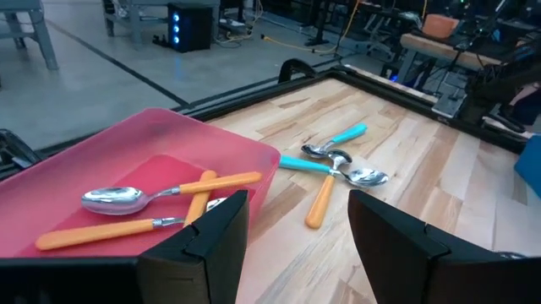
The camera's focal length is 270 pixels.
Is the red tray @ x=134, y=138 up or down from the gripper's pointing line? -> It's down in the gripper's frame.
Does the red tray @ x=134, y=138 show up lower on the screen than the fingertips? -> No.
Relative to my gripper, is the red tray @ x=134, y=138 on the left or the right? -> Pretty sure it's left.
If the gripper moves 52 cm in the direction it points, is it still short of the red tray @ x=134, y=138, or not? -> No.
